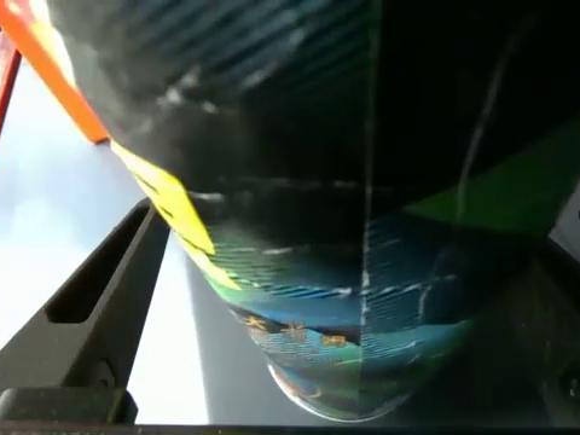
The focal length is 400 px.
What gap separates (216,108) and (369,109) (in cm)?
1.6

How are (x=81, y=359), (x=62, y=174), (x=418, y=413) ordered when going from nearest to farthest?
(x=81, y=359) < (x=418, y=413) < (x=62, y=174)

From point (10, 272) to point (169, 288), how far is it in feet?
0.307

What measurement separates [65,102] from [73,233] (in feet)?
0.251

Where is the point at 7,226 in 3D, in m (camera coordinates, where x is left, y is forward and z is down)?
(0.165, 0.234, 0.005)

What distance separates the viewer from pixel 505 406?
0.478 feet

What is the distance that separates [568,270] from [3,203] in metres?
0.288

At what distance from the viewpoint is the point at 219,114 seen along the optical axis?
0.042m

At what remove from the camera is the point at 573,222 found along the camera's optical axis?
16.9 cm

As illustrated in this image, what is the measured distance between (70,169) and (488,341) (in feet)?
0.838

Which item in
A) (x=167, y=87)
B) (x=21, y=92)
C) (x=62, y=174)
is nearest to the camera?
(x=167, y=87)

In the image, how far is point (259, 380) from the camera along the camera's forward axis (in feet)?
0.548

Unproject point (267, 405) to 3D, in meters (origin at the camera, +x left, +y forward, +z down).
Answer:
(0.009, 0.161, 0.077)

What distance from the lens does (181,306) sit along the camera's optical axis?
191 millimetres

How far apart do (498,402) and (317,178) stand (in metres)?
0.146

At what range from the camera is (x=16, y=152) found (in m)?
0.270

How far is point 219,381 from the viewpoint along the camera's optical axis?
16.9 centimetres

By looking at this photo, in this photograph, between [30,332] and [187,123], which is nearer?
[187,123]

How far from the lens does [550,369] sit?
0.275 ft

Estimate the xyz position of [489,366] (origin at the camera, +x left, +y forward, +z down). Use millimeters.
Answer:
(-80, 154, 59)

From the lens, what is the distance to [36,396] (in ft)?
0.200

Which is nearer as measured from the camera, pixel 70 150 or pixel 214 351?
pixel 214 351

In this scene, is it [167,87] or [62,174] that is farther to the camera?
[62,174]
